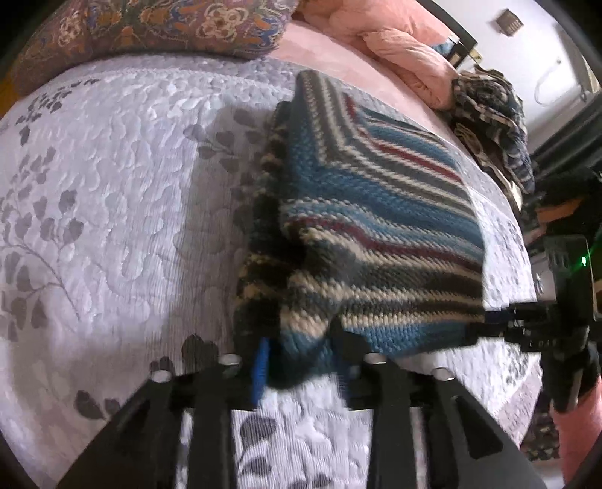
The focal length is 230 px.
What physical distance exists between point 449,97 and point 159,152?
0.83 metres

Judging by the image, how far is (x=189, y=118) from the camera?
19.5 cm

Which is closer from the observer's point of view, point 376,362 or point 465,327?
point 376,362

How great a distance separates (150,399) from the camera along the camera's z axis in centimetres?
5.1

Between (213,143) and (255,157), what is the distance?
1.78 inches

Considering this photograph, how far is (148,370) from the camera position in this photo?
0.366 ft

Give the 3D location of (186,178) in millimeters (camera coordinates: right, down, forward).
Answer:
(-97, -65, 172)

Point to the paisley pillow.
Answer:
(150, 29)

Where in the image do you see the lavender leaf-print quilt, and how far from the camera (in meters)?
[112, 187], 0.141 meters

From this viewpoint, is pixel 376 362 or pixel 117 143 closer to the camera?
pixel 376 362

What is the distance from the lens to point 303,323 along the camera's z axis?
9.6 cm

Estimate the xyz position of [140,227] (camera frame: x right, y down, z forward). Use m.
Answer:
(-0.120, -0.022, 0.142)

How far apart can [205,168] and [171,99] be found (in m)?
0.13

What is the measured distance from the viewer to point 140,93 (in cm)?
17.8

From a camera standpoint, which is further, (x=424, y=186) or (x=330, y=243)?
(x=424, y=186)

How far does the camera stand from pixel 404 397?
5.5 cm

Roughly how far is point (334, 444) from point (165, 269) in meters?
0.18

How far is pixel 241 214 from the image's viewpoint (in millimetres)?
178

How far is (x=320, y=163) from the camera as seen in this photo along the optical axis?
0.433 ft
